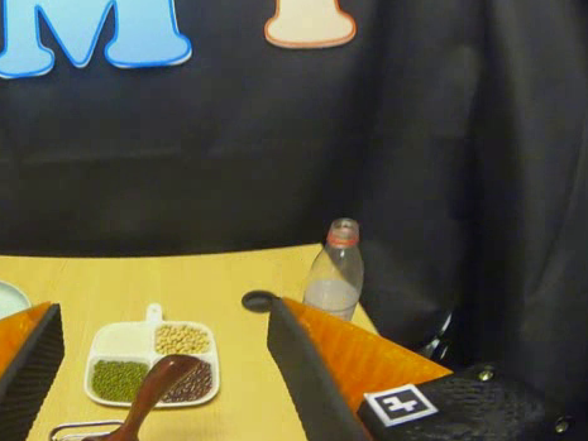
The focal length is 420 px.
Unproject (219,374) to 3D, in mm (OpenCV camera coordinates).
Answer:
(-74, 216, 462)

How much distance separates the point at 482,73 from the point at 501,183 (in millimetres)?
222

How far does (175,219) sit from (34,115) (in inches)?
13.00

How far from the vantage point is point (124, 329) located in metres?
0.493

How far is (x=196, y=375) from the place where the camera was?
44.3cm

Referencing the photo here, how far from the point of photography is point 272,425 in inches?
15.80

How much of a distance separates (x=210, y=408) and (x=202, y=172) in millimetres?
452

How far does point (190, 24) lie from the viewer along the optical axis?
573 millimetres

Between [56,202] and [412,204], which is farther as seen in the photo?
[412,204]

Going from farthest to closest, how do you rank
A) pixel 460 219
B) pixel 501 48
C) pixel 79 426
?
pixel 460 219 > pixel 501 48 > pixel 79 426

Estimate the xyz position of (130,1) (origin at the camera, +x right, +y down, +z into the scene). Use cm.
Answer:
(-24.5, -39.7, 52.3)

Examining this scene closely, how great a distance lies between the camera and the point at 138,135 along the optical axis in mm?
630

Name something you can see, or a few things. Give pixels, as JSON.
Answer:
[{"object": "wooden spoon", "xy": [133, 422]}]

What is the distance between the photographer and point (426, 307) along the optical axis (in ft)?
2.805

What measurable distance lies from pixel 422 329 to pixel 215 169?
2.054 ft

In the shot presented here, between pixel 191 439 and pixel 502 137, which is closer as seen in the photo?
pixel 191 439

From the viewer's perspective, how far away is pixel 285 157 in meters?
0.732

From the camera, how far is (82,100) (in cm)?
57.2
